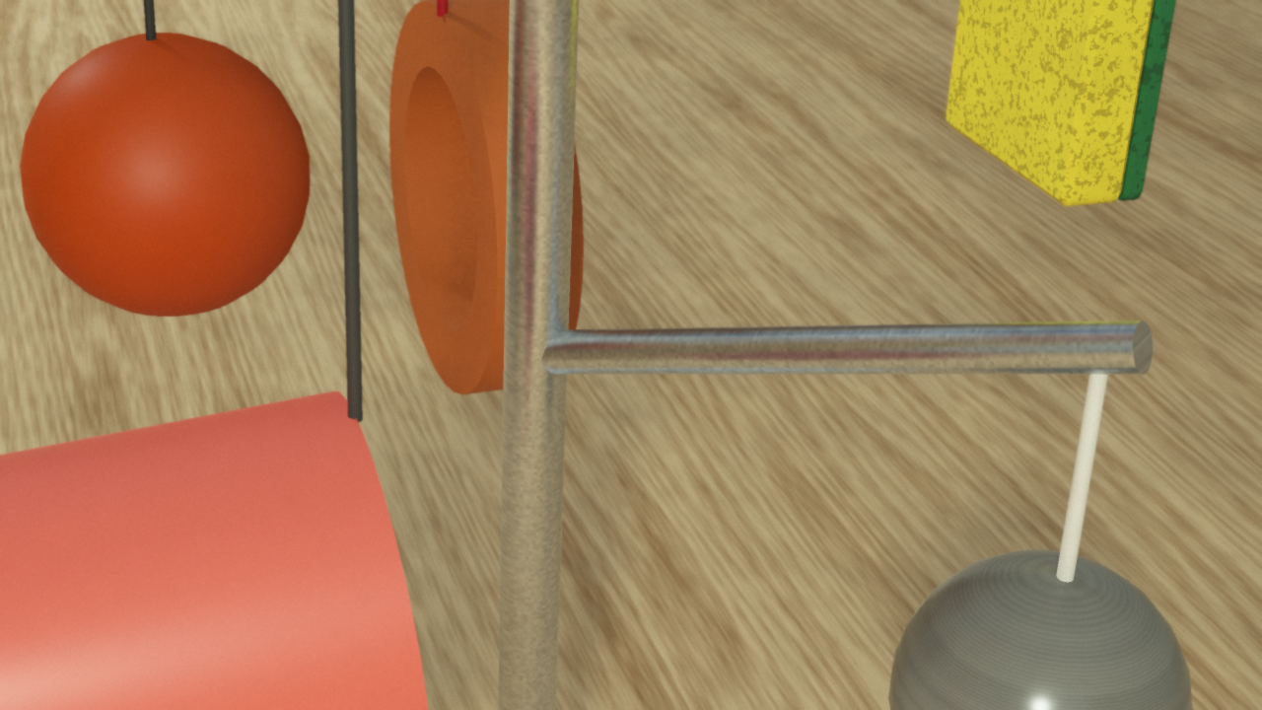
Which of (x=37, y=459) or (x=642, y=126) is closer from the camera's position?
(x=37, y=459)

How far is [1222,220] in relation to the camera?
1.160 m

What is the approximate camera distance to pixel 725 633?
73.8 cm

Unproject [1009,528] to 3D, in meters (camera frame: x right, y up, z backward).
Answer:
(0.162, -0.074, -0.819)

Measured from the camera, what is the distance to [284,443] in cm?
35.4

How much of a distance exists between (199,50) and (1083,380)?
2.012 feet

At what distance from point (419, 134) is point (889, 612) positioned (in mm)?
295

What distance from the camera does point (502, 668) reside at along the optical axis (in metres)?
0.515

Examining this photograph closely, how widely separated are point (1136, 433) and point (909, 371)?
20.52 inches

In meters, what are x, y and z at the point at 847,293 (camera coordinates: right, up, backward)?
(0.117, 0.033, -1.036)

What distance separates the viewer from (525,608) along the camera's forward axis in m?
0.502

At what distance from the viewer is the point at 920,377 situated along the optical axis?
0.947 meters

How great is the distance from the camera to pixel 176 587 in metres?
0.332

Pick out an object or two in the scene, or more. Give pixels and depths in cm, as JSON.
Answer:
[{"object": "ball", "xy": [165, 175], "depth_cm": 42.1}]

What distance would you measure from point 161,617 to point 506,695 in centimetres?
19.8

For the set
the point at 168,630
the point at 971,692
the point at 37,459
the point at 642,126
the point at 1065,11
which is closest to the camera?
the point at 168,630

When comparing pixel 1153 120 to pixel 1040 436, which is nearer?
pixel 1153 120

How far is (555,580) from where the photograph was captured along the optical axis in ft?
1.648
